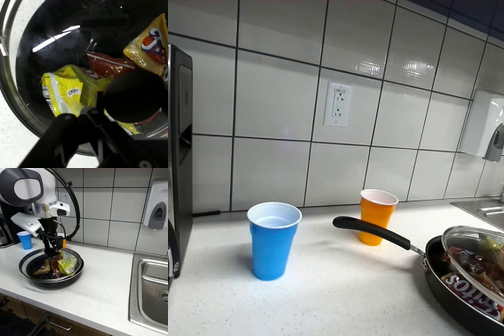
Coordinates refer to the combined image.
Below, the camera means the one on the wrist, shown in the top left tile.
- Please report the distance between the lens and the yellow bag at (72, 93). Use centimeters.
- The yellow bag at (72, 93) sits about 19.5 cm away.
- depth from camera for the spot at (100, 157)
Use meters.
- Depth: 0.107 m.
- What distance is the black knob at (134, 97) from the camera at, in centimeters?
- It's roughly 15.5 cm from the lens.
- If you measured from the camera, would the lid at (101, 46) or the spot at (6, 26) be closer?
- That would be the spot at (6, 26).
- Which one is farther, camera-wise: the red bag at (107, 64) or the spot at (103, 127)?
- The more distant is the red bag at (107, 64).
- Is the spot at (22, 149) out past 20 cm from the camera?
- Yes
